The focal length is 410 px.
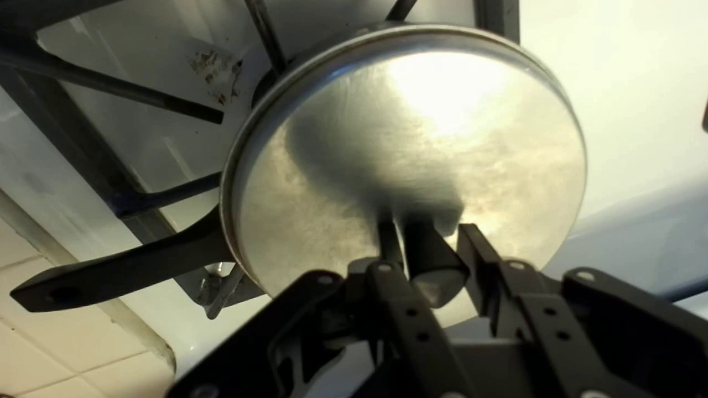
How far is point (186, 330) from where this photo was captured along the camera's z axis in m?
0.33

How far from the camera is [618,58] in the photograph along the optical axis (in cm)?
26.0

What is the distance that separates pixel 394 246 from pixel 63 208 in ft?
0.71

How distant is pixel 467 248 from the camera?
0.515 ft

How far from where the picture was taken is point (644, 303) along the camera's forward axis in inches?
4.20

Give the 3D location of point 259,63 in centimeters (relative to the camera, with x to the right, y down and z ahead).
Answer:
(-5.8, -8.1, 23.9)

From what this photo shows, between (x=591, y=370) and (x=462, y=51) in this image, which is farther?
(x=462, y=51)

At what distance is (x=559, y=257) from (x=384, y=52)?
301 mm

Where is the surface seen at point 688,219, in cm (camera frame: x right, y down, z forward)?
(29.6, 1.5, 36.3)

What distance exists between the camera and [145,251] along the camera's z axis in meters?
0.18

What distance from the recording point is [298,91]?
13.9 cm

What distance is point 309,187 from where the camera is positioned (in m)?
0.15

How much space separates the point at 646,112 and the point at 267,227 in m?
0.28

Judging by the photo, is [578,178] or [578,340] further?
[578,178]

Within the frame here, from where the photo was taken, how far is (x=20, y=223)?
0.24 m

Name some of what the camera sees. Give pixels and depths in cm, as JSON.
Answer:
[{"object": "short dark knob", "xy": [440, 284], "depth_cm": 14.9}, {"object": "round silver lid", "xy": [514, 149], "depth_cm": 15.7}]

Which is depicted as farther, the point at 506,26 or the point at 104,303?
the point at 104,303

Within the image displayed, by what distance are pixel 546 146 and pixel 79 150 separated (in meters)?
0.24
